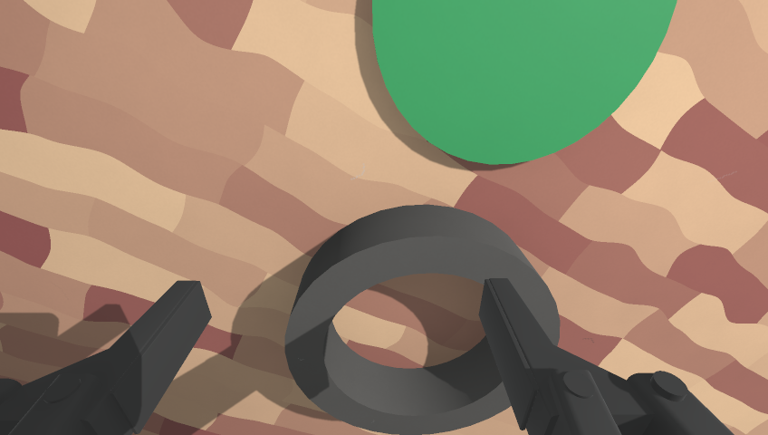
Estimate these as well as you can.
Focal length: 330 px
Input: Please find the distance between the roll of tape at (383, 258) and the gripper's fingertips. Measure in cm.
Output: 2.4
Input: Please find the distance between the coaster at (513, 69) and the gripper's fingertips. Measure in cm.
Output: 8.4
Input: Please find the distance between pixel (759, 356) and the gripper's fingertips. Measure in cm.
Output: 22.5
Input: Please find the distance between pixel (687, 83) and the gripper's fingertips. Measure in cm.
Output: 13.0
